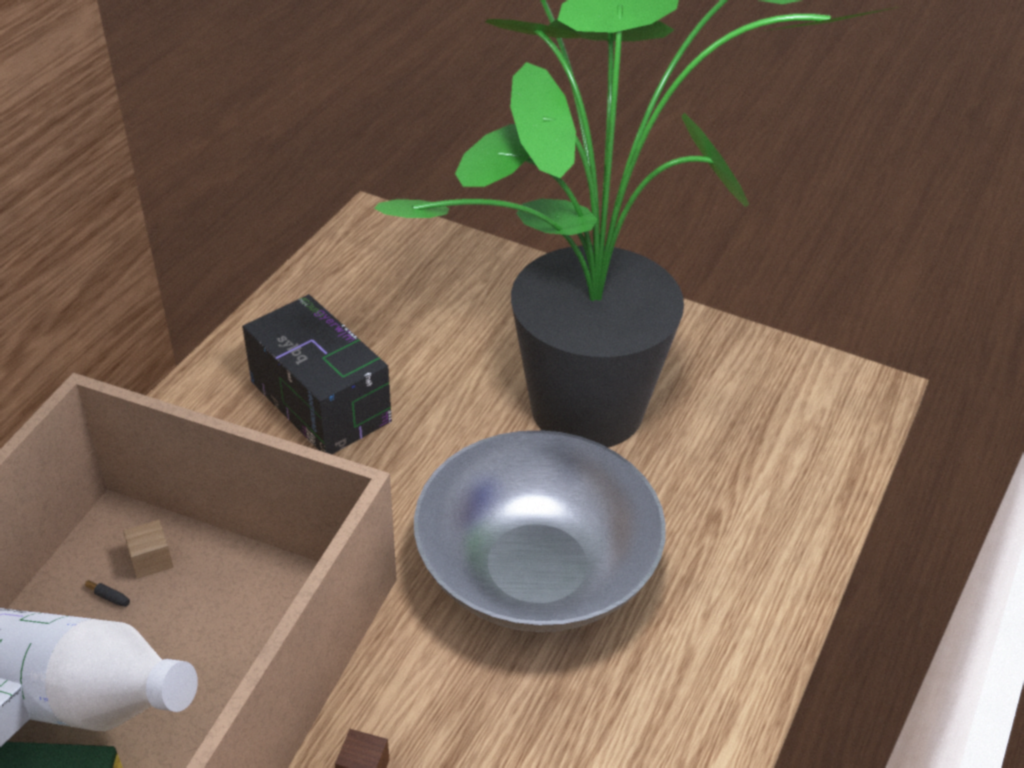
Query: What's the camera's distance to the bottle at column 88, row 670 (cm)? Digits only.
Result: 77.6
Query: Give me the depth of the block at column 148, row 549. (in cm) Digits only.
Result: 94.6
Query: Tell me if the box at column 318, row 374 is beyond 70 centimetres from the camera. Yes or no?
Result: yes
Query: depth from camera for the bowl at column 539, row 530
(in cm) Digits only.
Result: 100.2
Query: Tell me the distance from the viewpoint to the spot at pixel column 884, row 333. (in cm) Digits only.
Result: 262.3
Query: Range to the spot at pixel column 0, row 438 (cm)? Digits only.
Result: 145.1
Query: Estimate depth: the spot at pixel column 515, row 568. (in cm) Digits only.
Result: 97.5
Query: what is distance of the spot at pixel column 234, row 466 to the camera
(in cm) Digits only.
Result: 93.5
